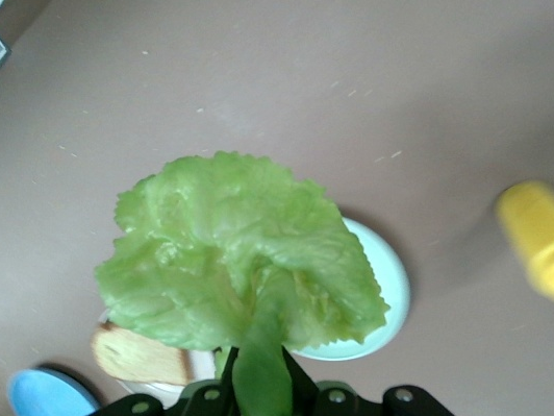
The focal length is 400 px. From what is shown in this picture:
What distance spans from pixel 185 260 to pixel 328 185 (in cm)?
32.1

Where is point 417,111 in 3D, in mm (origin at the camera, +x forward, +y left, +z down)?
(394, -138, -95)

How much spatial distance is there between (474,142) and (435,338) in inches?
9.38

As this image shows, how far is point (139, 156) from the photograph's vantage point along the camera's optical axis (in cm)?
51.3

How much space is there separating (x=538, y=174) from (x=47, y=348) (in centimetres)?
78.9

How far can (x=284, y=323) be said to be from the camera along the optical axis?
0.137m

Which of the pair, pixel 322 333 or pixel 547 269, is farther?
pixel 547 269

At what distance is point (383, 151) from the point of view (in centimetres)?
41.7

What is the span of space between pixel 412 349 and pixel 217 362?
0.414 meters

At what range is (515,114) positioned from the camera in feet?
1.205

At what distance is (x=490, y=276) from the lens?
16.81 inches

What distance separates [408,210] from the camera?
43.0 cm

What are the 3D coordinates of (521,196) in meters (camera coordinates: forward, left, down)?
(0.361, -0.225, -0.011)

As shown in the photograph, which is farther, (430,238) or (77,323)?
(77,323)

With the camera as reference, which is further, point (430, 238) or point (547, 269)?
point (430, 238)

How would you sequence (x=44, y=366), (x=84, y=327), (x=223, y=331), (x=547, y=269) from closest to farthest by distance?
(x=223, y=331) → (x=547, y=269) → (x=84, y=327) → (x=44, y=366)

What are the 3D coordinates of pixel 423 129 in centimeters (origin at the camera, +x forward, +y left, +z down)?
(39.8, -14.6, -7.8)

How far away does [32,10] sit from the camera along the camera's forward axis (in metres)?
0.487

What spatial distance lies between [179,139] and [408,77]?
266 mm

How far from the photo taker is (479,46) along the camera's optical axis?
0.358 m

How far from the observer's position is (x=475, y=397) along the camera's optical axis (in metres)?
0.486

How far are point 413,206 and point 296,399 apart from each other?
34.7cm

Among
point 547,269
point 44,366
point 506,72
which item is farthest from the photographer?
point 44,366
